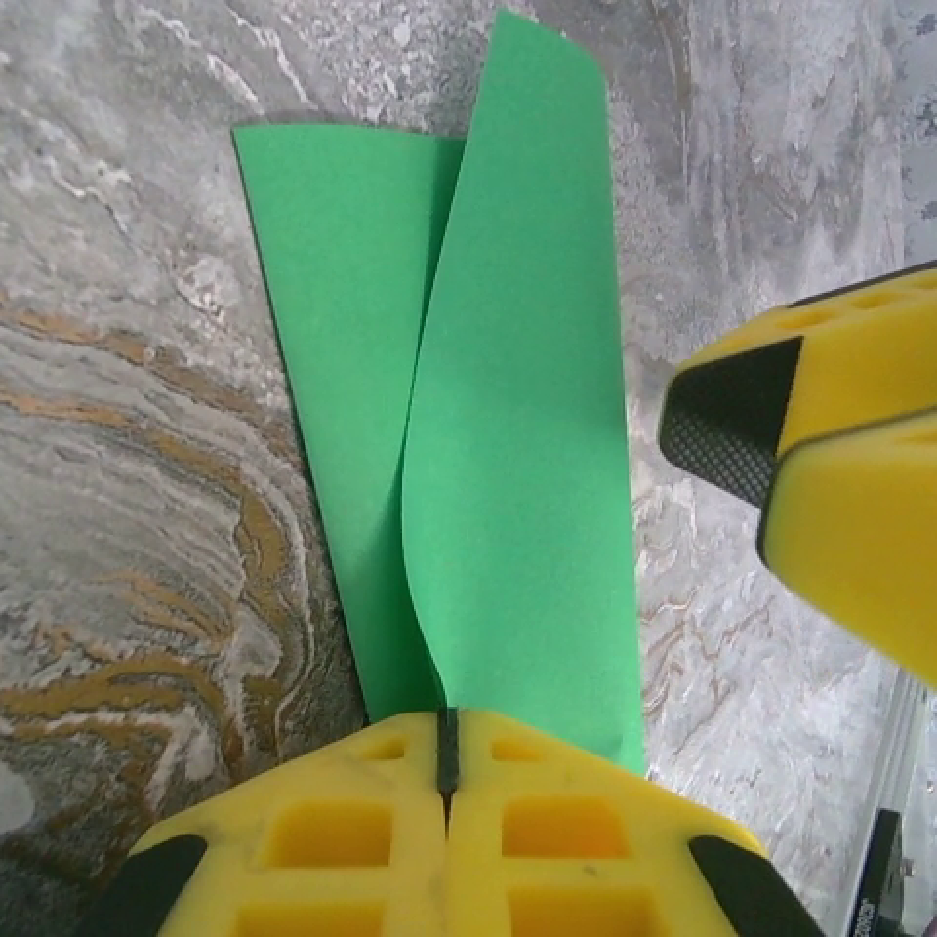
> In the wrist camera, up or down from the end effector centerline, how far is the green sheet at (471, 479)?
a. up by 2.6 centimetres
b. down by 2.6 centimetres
a.
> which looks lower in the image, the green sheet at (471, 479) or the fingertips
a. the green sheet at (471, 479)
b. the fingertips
b.
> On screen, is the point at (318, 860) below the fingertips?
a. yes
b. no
a.
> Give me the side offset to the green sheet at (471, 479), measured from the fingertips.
right by 0.3 centimetres
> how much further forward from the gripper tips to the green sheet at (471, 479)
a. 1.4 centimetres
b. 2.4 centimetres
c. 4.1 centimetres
b.
